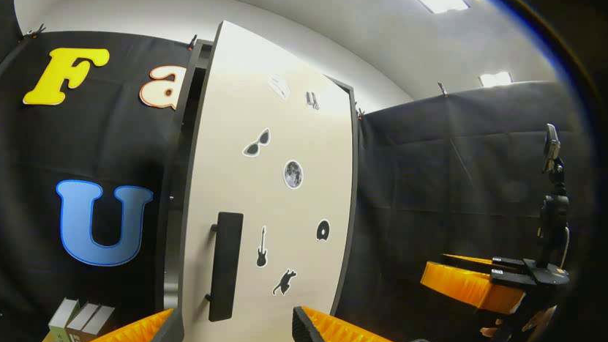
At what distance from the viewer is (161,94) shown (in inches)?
27.57

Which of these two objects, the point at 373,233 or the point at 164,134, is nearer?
the point at 164,134

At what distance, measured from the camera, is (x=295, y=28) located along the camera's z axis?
1.635m

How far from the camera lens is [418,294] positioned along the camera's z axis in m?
0.850

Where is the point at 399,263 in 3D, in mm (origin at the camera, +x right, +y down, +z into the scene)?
(484, 457, 969)

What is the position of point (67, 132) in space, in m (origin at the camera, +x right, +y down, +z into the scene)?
(-0.714, -0.180, 0.447)

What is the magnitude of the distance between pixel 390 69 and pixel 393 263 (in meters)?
2.326

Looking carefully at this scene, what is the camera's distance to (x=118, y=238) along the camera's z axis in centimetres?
52.2

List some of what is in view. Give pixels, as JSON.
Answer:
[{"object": "stand", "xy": [556, 176]}, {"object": "tall pale cabinet door", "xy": [268, 226]}]

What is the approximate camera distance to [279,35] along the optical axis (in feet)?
4.756

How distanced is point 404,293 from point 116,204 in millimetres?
1246

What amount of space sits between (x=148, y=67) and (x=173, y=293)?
884 mm

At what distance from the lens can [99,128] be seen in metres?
0.531

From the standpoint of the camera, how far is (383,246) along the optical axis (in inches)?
41.47

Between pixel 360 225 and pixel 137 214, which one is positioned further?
pixel 360 225

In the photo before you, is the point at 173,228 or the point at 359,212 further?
the point at 359,212

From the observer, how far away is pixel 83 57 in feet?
1.577

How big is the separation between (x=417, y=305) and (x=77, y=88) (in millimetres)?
1693
